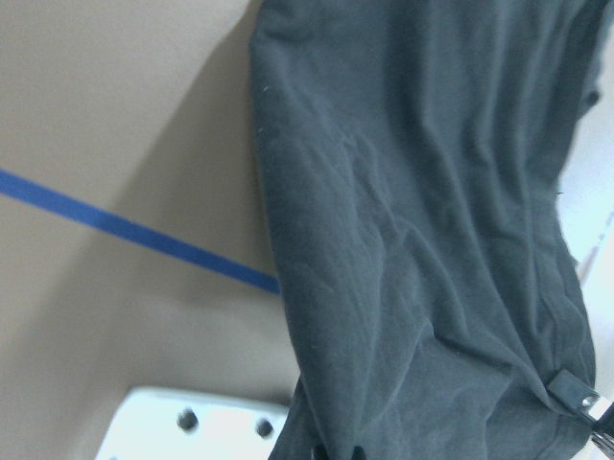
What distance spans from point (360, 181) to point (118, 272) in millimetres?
146

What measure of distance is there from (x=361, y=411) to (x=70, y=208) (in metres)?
0.157

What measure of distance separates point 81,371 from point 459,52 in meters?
0.308

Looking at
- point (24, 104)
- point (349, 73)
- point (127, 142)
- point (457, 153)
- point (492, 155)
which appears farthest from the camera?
point (492, 155)

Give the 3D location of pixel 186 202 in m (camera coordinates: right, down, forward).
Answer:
(-0.065, -0.016, 0.239)

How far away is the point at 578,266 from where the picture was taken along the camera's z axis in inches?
21.32

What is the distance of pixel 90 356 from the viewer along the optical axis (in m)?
0.228

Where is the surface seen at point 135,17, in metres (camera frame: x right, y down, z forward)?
(-0.079, -0.099, 0.204)

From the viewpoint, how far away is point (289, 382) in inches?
12.18

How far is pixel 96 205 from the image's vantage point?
0.213 metres

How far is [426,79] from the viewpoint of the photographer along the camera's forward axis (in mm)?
294

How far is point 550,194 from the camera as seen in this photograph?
411 millimetres

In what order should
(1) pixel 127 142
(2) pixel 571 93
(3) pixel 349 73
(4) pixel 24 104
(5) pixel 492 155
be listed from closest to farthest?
(4) pixel 24 104
(1) pixel 127 142
(3) pixel 349 73
(5) pixel 492 155
(2) pixel 571 93

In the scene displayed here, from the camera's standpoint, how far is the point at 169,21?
213mm

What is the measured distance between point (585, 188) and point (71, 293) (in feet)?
1.715

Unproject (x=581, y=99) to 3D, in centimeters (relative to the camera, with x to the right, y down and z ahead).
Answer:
(24.7, -12.1, 40.1)

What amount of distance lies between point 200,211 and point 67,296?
7.7 centimetres

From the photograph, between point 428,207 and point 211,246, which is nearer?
point 211,246

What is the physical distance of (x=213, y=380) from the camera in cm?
27.3

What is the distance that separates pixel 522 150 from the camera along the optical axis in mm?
378

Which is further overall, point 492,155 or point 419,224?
point 492,155

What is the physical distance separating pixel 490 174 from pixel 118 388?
0.982 feet
